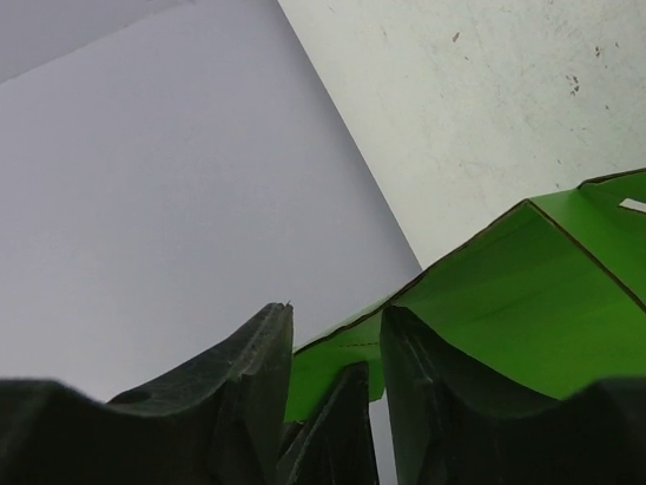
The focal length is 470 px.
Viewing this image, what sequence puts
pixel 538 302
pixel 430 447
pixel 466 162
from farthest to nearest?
pixel 466 162
pixel 538 302
pixel 430 447

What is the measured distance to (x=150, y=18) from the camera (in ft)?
2.44

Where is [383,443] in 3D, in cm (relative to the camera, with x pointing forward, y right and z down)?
(73.7, 9.6, 31.6)

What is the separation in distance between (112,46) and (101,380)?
519 mm

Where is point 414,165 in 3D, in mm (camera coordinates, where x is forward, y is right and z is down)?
(531, 106, -89)

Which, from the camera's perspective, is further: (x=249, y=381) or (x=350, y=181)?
(x=350, y=181)

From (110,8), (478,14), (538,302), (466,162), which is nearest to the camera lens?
(538,302)

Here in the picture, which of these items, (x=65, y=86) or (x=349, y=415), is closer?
(x=349, y=415)

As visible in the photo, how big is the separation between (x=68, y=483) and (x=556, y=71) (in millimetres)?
281

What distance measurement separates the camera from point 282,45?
76.1cm

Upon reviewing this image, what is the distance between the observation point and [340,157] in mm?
756

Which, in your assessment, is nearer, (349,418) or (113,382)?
(349,418)

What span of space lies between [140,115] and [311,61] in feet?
0.94

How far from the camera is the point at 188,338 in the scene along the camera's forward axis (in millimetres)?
720

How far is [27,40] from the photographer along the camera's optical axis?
0.66 metres

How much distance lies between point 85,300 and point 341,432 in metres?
0.61

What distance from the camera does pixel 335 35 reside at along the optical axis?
1.857 feet

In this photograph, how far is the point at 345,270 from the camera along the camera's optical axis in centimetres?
74.4

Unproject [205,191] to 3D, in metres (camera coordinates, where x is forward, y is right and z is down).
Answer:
(0.736, -0.184, -0.080)

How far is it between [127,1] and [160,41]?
0.246 ft

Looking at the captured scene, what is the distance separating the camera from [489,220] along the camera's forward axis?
0.41 metres

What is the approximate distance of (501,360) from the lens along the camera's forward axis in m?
0.20

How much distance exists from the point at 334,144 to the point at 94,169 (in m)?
0.38
